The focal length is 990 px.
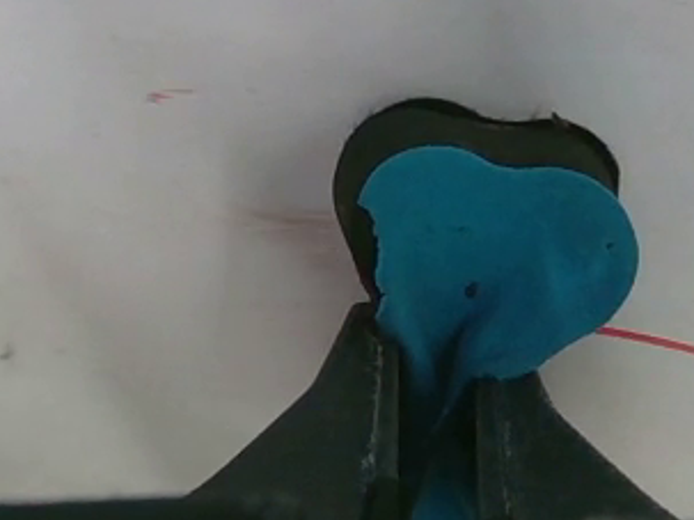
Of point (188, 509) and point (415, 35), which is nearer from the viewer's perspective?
point (188, 509)

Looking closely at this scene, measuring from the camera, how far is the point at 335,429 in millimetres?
98

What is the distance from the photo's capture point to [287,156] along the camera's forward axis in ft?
0.500

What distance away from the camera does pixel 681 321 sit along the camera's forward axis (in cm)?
15.8

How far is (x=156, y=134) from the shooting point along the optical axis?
6.03 inches

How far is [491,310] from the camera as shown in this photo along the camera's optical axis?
0.389ft

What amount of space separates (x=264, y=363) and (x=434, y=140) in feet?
0.226

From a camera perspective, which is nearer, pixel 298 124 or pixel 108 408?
pixel 298 124

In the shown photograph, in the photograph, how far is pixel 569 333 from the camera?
11.8 centimetres

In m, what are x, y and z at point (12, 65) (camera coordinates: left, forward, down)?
(0.049, 0.151, -0.029)

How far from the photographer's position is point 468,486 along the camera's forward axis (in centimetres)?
12.0

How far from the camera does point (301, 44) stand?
0.140 metres

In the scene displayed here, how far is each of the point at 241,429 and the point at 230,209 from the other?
0.051 m

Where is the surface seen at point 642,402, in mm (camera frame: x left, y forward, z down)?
(-51, 169, 25)

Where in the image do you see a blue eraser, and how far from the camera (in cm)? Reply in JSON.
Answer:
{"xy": [500, 262], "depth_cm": 11.8}

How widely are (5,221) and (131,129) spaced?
31 millimetres

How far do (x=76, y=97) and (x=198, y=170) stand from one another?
2.1 centimetres

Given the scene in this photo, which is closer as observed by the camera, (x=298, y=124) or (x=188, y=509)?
(x=188, y=509)
